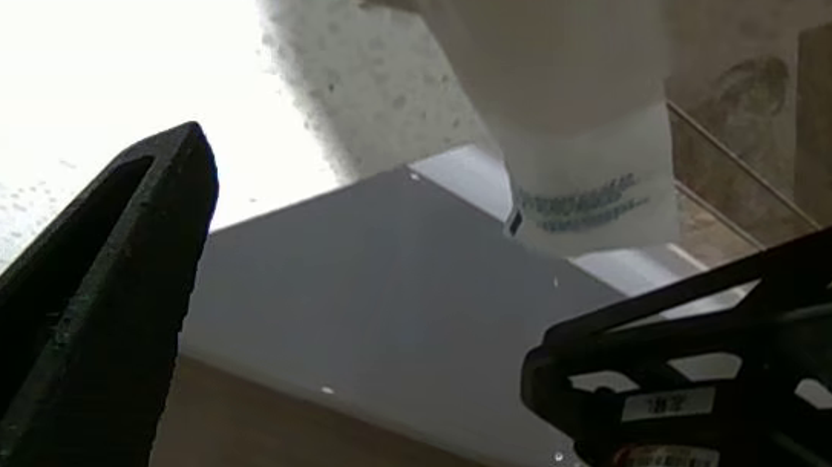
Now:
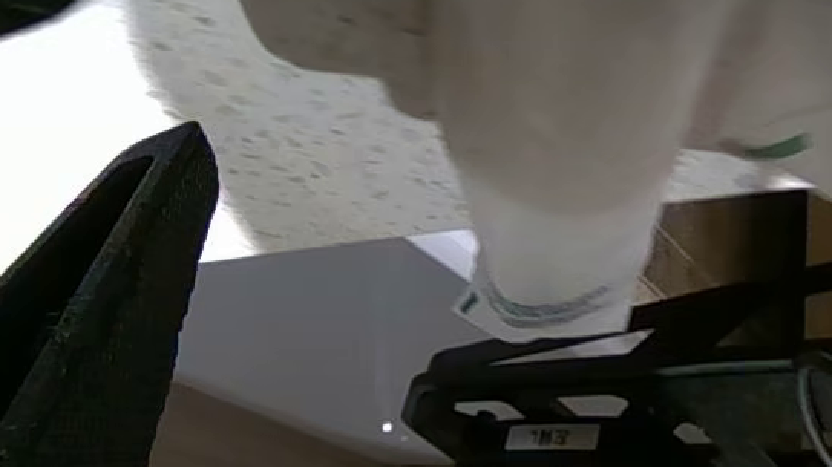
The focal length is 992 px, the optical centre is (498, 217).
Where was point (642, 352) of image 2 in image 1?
[749, 305]
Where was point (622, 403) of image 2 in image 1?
[736, 361]
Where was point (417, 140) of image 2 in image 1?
[419, 29]
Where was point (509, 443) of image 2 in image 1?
[625, 414]
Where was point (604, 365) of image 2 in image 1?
[711, 322]
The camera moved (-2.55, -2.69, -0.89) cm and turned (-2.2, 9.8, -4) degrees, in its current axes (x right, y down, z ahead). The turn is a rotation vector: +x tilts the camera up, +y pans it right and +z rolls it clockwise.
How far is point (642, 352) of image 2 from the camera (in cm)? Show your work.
In image 1: (749, 305)
Lens distortion: small
Corrected for the turn = (749, 305) rotated by (2.2, -9.8, 4) degrees = (569, 276)
Disparity in y = 276 − 352 = -76 px
Pixels from centre = 276 − 217 = 59 px
Depth = (focal length × move down − pixels from centre × move ahead) ÷ disparity = (992 × (-2.69) − 59 × (-0.89)) ÷ (-76) = (-2668.48 − (-52.51)) ÷ (-76) = -2615.97 ÷ (-76) = 34.4 cm
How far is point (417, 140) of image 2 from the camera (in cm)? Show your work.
In image 1: (419, 29)
Lens distortion: small
Corrected for the turn = (419, 29) rotated by (2.2, -9.8, 4) degrees = (258, -28)
Disparity in y = -28 − 140 = -168 px
Pixels from centre = -28 − 217 = -245 px
Depth = (focal length × move down − pixels from centre × move ahead) ÷ disparity = (992 × (-2.69) − (-245) × (-0.89)) ÷ (-168) = (-2668.48 − 218.05) ÷ (-168) = -2886.53 ÷ (-168) = 17.2 cm
